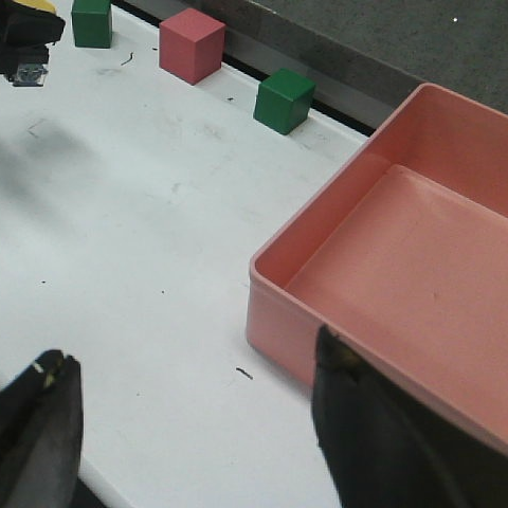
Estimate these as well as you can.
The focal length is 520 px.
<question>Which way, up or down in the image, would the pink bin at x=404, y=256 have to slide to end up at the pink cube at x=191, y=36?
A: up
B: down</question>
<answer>A</answer>
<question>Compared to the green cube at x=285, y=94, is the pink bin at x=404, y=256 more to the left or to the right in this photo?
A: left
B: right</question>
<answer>B</answer>
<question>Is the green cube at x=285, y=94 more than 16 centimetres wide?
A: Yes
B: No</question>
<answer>B</answer>
